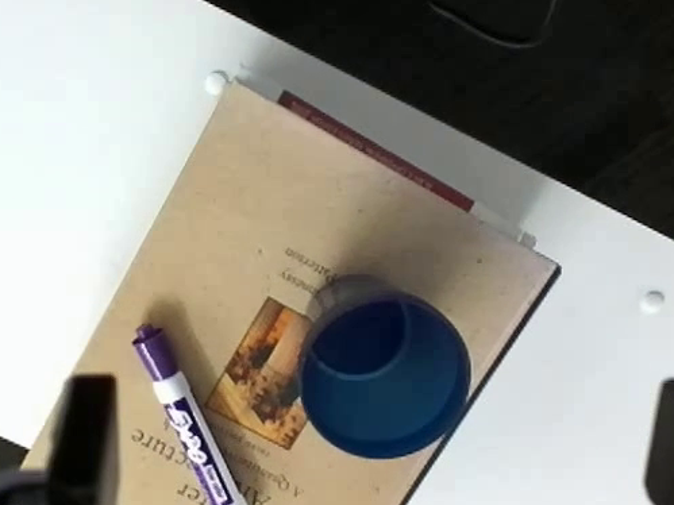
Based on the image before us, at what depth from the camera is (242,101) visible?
48.7 cm

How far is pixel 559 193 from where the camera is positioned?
0.620m

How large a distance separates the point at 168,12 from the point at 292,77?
0.080 metres

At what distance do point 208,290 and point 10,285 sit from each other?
157 mm

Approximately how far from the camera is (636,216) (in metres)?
1.291

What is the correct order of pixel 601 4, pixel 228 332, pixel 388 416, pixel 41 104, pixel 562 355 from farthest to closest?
pixel 601 4 → pixel 562 355 → pixel 41 104 → pixel 228 332 → pixel 388 416

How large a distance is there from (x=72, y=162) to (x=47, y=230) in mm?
44

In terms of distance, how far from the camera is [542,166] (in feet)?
4.138

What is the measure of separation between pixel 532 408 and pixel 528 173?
14.9cm

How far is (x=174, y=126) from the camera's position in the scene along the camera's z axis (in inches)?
22.86

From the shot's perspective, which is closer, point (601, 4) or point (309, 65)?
point (309, 65)

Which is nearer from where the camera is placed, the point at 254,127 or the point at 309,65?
the point at 254,127

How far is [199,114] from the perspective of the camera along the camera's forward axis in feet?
1.907

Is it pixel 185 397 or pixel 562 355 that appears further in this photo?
pixel 562 355

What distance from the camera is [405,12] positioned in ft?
3.930

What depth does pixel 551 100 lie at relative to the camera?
49.05 inches

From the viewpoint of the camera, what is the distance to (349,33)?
3.920ft

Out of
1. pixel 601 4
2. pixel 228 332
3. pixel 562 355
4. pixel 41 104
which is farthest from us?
pixel 601 4

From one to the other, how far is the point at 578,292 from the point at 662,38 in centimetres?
71.0

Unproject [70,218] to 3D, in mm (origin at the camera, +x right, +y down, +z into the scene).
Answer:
(-160, -21, 584)

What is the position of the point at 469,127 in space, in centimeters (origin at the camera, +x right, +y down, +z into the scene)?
(15.5, -14.9, 123.8)

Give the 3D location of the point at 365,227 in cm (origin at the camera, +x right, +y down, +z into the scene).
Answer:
(1.3, -1.2, 50.9)

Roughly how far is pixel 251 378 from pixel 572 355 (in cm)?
22.7
